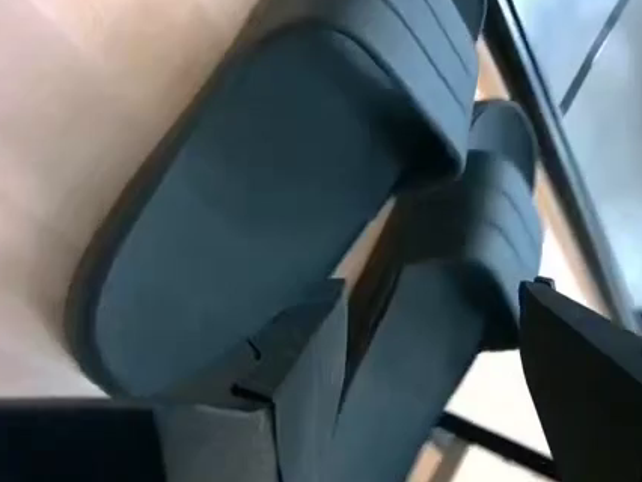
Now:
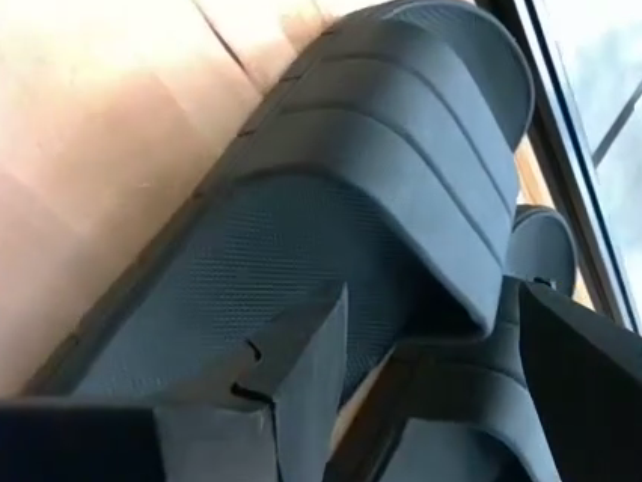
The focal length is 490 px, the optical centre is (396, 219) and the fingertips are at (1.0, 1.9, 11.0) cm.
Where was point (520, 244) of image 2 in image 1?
[484, 131]
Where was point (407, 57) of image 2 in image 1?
out of view
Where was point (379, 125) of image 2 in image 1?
out of view
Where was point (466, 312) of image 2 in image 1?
[443, 146]
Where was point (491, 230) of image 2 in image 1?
[453, 80]
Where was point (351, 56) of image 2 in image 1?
out of view
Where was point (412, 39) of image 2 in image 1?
out of view
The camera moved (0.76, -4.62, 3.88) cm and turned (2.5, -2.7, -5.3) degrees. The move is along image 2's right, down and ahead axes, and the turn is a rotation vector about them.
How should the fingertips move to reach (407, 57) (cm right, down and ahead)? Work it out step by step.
Same point in image 1: out of view, so can't triangulate
Depth ≈ 14.6 cm
Right of the camera = (x - centre x) * depth / focal length = (407 - 396) * 14.6 / 490 = 0.3 cm
Down from the camera = (y - centre y) * depth / focal length = (57 - 219) * 14.6 / 490 = -4.8 cm
From the fingertips = (right, down, depth) - fingertips = (0.3, -4.8, 14.6) - (1.0, 1.9, 11.0) = (-0.7, -6.7, 3.6) cm
Is that point where the fingertips would close? no
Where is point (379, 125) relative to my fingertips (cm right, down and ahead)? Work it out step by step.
Same point in image 1: out of view, so can't triangulate
Depth ≈ 13.0 cm
Right of the camera = (x - centre x) * depth / focal length = (379 - 396) * 13.0 / 490 = -0.5 cm
Down from the camera = (y - centre y) * depth / focal length = (125 - 219) * 13.0 / 490 = -2.5 cm
From the fingertips = (right, down, depth) - fingertips = (-0.5, -2.5, 13.0) - (1.0, 1.9, 11.0) = (-1.5, -4.4, 2.0) cm
Is that point where the fingertips would close? no
